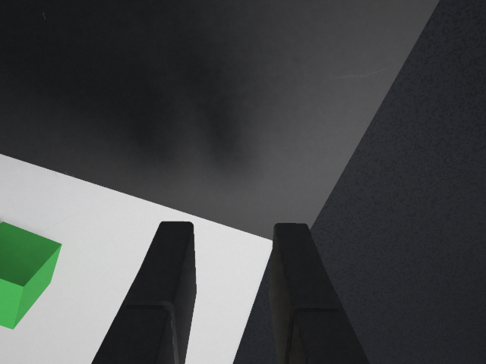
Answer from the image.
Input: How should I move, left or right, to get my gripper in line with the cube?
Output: left
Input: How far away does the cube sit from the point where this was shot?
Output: roughly 5.1in
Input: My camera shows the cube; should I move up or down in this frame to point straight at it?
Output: down
